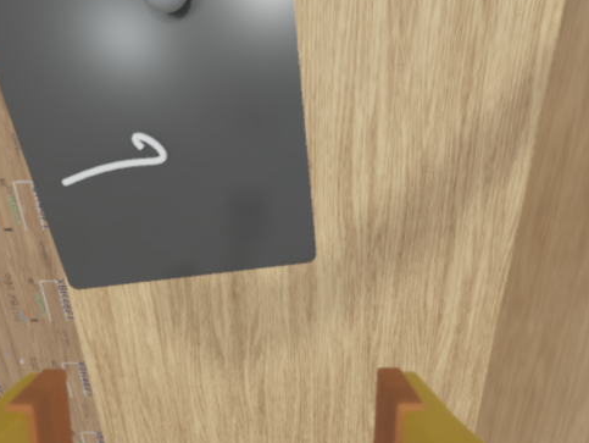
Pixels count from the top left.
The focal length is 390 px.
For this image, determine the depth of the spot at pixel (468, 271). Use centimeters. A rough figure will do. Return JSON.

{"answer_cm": 46}

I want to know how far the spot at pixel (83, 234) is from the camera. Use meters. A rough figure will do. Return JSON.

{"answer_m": 0.41}

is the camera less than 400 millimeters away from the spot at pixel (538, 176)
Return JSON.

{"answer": false}

